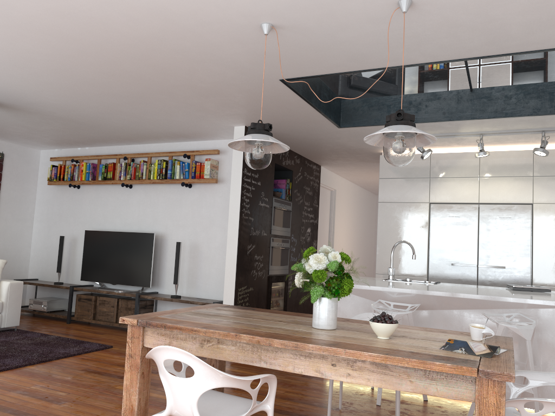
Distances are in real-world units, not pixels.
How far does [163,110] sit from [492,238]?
396 cm

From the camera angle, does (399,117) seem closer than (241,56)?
Yes

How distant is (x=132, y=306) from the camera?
20.1 feet

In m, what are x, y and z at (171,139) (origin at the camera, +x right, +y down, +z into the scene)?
(-1.39, -0.90, 6.29)

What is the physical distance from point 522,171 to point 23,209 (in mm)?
6935

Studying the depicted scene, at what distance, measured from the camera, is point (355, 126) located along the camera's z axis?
514 cm

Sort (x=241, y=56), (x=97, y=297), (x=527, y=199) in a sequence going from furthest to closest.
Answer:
(x=97, y=297)
(x=527, y=199)
(x=241, y=56)

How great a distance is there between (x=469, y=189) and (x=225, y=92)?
322 cm

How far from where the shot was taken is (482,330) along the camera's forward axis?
242 centimetres

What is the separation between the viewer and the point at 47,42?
3393 mm

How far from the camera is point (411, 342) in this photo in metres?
2.28

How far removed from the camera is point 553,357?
3575mm

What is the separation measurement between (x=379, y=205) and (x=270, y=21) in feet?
12.2

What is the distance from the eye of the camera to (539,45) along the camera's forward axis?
3013mm

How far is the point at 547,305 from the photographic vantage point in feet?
11.9

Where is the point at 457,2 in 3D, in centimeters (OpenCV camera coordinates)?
(96, -110, 257)

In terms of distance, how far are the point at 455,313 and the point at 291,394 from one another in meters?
1.49

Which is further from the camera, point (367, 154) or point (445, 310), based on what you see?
point (367, 154)

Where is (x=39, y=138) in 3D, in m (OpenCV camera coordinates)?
(-3.32, -0.97, 6.72)

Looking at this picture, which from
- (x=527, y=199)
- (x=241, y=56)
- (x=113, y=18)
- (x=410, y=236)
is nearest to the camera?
(x=113, y=18)

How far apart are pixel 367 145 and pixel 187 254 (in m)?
2.68

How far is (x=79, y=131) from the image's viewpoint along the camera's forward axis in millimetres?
6150

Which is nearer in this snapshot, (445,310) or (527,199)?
(445,310)
